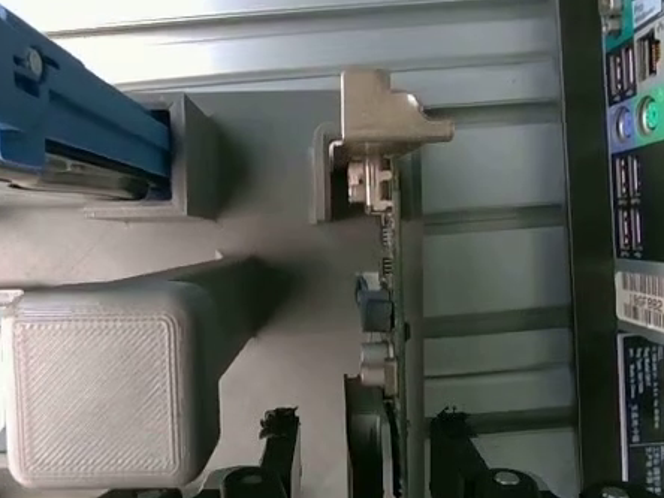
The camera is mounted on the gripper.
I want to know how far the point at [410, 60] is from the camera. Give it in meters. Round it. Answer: 0.22m.
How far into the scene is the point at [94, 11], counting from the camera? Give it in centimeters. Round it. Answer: 22cm.
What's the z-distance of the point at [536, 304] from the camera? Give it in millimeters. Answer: 226mm.
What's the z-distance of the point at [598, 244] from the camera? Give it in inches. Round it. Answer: 8in.
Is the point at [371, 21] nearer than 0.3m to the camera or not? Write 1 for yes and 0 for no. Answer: 1
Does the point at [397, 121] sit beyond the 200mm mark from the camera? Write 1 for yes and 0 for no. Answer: 0
